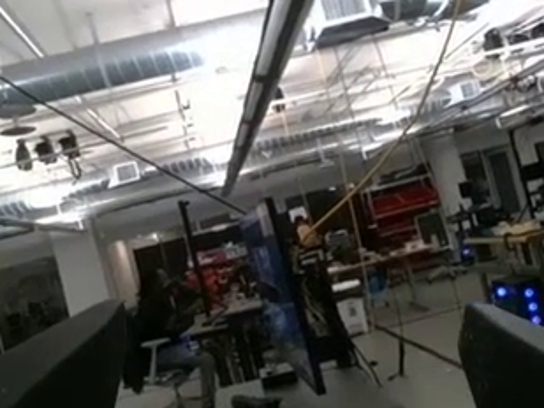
Would you say the spot at (455, 222) or the spot at (289, 301) is farther from the camera?

the spot at (455, 222)

Would you say the spot at (178, 245) or the spot at (78, 64) is farther from the camera?

the spot at (178, 245)

Would you say the spot at (441, 280) or the spot at (511, 36) is farther from the camera?

the spot at (441, 280)

